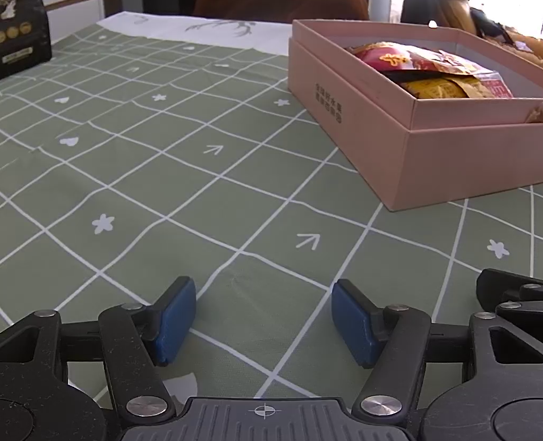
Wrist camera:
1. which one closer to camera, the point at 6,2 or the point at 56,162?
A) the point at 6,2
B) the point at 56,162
B) the point at 56,162
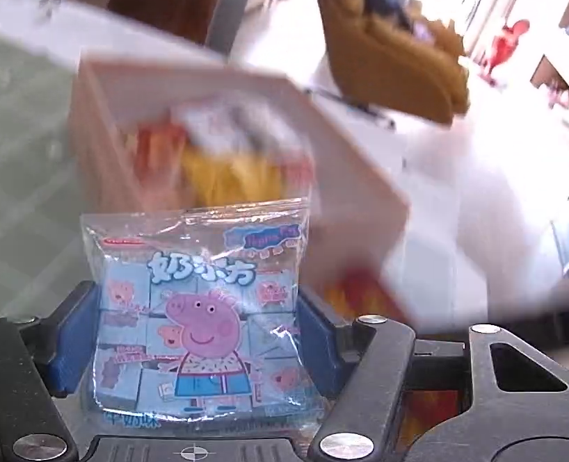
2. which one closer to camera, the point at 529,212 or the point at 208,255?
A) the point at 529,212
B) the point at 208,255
B) the point at 208,255
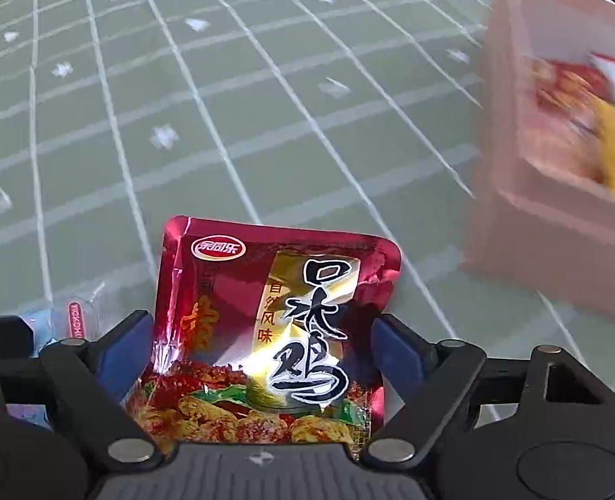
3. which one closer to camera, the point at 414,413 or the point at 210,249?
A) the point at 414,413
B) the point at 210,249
A) the point at 414,413
